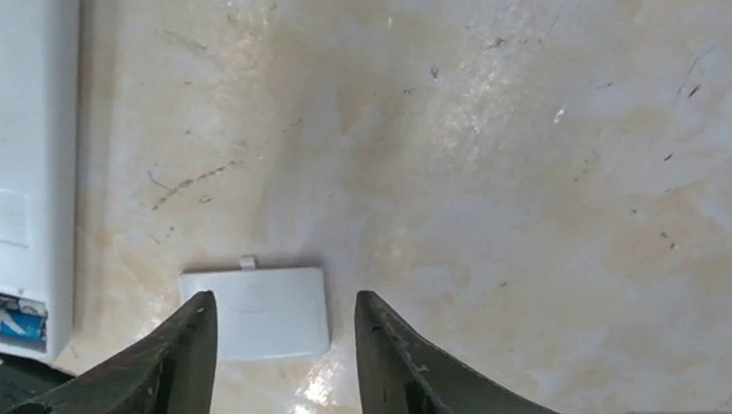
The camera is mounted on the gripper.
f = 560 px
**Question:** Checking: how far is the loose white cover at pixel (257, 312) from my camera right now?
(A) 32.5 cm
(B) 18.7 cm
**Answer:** B

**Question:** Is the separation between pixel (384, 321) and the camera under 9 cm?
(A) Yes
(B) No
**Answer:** B

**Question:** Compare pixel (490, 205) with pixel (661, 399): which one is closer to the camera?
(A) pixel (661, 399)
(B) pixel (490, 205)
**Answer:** B

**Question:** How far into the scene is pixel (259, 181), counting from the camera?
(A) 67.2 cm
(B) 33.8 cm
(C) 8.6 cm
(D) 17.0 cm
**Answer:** D

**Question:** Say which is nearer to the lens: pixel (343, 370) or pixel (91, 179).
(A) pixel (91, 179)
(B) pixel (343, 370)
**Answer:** A

